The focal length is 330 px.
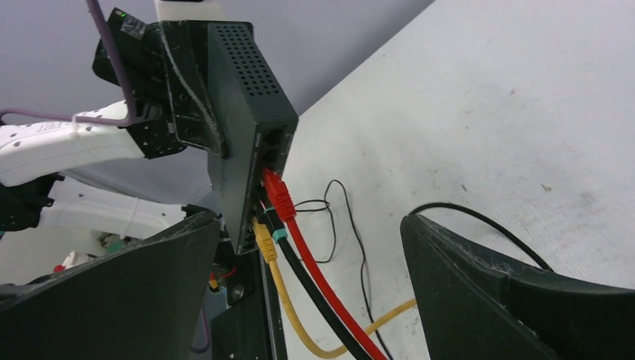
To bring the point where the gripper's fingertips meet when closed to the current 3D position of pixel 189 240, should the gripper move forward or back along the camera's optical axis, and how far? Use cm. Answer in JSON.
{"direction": "back", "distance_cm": 3.2}

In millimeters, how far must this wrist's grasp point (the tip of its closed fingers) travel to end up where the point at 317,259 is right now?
408

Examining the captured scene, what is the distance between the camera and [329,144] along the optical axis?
65.6 cm

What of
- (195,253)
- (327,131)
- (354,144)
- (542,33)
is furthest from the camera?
(327,131)

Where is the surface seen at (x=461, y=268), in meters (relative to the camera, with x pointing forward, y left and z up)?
(0.093, -0.042, -0.026)

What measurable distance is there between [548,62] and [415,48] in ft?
0.787

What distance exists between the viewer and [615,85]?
375 millimetres

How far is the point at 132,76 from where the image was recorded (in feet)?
1.088

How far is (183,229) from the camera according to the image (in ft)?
0.385

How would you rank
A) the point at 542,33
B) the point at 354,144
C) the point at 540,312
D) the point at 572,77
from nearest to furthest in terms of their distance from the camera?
the point at 540,312, the point at 572,77, the point at 542,33, the point at 354,144

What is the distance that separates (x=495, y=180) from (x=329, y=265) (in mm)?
270

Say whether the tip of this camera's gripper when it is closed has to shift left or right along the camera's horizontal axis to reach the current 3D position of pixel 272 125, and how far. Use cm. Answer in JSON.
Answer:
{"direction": "left", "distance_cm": 2.0}

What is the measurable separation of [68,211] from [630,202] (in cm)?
68.4

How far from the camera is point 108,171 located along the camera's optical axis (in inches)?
31.50

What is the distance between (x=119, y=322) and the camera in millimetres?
75

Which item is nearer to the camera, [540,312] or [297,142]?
[540,312]

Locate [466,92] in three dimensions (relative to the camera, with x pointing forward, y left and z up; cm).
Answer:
(50.3, -23.5, 13.5)

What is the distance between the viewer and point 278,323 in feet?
1.740

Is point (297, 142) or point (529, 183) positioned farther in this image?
point (297, 142)

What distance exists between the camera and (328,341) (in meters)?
0.459

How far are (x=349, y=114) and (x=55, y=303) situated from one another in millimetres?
633

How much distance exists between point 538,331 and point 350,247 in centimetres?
45.4

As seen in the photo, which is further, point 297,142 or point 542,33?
point 297,142

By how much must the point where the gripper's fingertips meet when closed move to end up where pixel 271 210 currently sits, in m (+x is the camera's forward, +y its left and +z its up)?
(0.067, 0.026, -0.002)

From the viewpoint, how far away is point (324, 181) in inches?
24.16

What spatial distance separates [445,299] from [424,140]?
441 mm

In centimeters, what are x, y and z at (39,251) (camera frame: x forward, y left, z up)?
(213.7, 183.7, -48.0)
